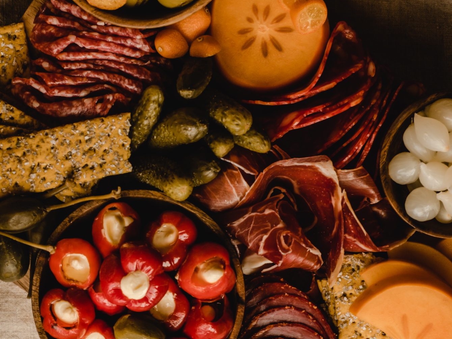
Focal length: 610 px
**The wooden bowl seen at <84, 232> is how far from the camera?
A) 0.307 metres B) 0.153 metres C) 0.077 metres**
A) 0.307 metres

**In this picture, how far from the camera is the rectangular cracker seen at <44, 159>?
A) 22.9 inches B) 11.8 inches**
B) 11.8 inches

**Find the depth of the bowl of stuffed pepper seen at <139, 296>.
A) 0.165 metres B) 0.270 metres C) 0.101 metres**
B) 0.270 metres

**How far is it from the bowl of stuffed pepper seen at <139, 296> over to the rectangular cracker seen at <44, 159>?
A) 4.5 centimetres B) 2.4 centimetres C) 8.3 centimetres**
C) 8.3 centimetres

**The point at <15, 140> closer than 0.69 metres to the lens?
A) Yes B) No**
A) Yes

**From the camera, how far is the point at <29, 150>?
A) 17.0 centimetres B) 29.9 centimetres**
B) 29.9 centimetres

